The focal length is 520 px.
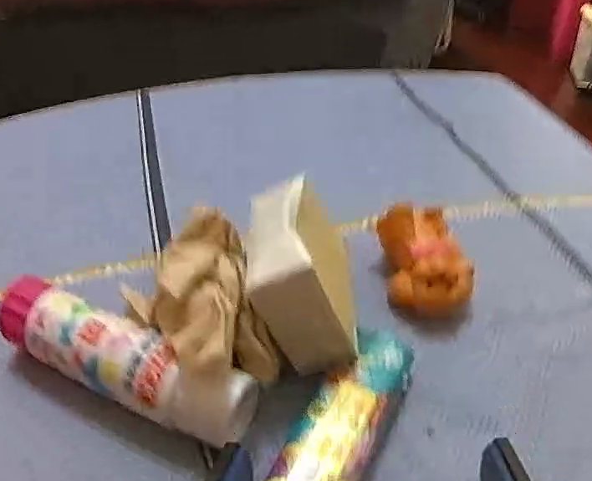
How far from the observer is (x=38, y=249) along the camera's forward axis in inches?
7.60

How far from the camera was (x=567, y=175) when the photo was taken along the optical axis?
0.26 m

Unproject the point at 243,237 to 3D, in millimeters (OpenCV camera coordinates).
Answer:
(-21, -2, 202)

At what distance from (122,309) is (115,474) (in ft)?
0.20

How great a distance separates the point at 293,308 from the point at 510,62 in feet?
6.98

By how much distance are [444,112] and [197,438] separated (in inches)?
9.85

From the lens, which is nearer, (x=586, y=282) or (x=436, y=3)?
(x=586, y=282)

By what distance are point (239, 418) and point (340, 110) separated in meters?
0.21

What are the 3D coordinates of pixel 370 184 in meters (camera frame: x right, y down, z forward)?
(0.034, -0.026, 0.236)

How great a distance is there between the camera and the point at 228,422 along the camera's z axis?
122 millimetres

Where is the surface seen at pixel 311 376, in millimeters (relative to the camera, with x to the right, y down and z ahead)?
(4, 41, 152)

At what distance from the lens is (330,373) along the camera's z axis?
0.14 metres

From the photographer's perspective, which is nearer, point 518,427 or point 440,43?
point 518,427

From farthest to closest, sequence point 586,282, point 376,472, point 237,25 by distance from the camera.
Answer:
point 237,25 > point 586,282 > point 376,472

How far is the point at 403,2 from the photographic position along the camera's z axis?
17.77 inches

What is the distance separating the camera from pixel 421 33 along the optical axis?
46.3 cm

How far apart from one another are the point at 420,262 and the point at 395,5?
1.189ft

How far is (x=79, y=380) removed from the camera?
13.7 cm

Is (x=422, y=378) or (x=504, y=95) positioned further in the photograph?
(x=504, y=95)

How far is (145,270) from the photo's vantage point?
0.609ft

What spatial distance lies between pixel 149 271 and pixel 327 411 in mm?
90

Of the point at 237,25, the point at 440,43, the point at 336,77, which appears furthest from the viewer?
the point at 440,43

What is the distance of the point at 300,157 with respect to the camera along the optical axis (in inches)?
9.79
